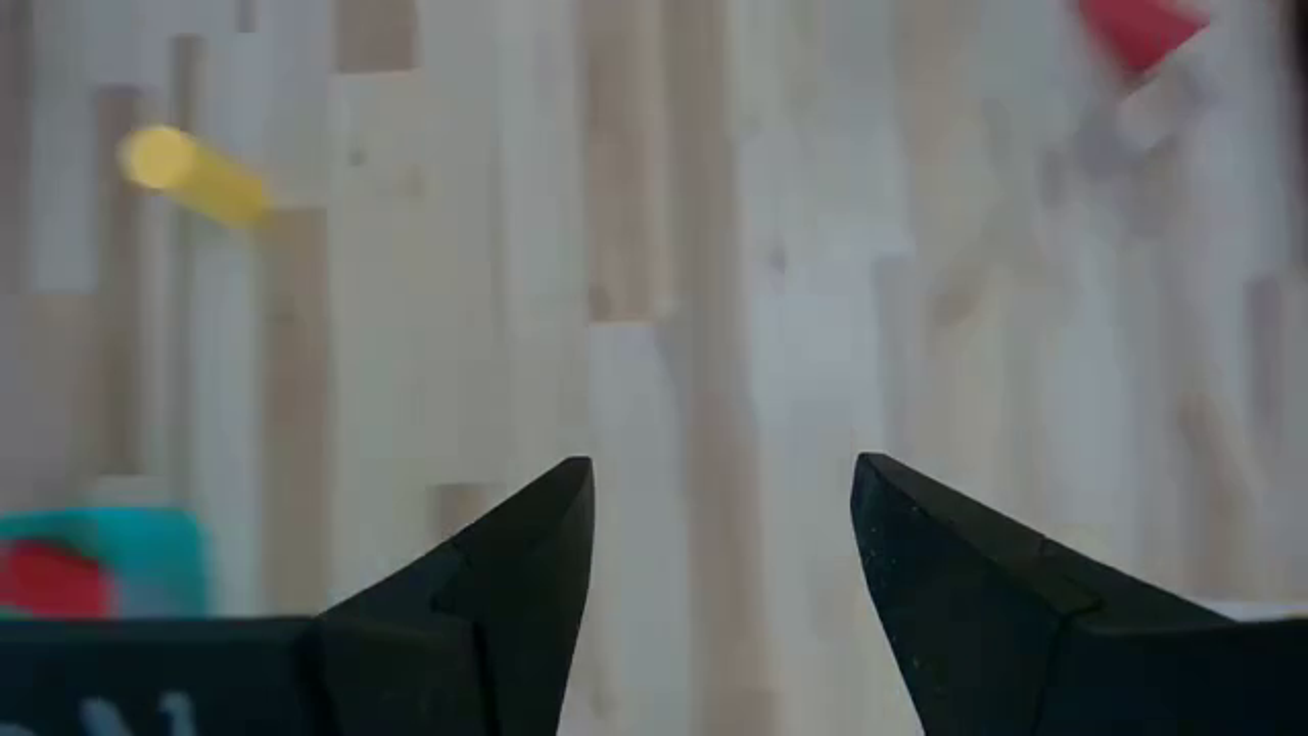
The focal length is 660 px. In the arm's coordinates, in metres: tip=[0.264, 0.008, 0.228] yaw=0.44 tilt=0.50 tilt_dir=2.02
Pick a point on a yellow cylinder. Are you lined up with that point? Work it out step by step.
Yellow cylinder: at (170, 162)
Where the gripper would land: (682, 474)
Offset right in the image ≈ -0.231 m
Offset up in the image ≈ 0.138 m
Image right, in the arm's axes = (cos(yaw), sin(yaw)) = (cos(0.44), sin(0.44)) = (0.905, 0.426)
Image up, in the arm's axes = (-sin(yaw), cos(yaw)) = (-0.426, 0.905)
Move = offset right · image right + offset up · image up = -0.231 · (0.905, 0.426) + 0.138 · (-0.426, 0.905) = (-0.268, 0.026) m
Goal = tip + move = (0.264, 0.008) + (-0.268, 0.026) = (-0.004, 0.034) m
Distance to move = √((-0.268)² + 0.026²) = 0.269 m
Lined up (within 0.02 m)? 0.269 ≥ 0.02, so no
